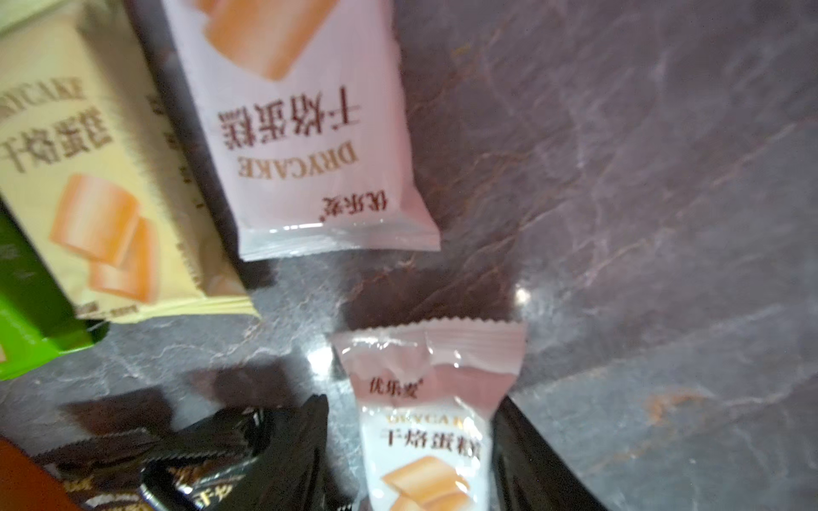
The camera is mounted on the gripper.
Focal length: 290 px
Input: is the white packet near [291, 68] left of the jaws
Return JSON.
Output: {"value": true}
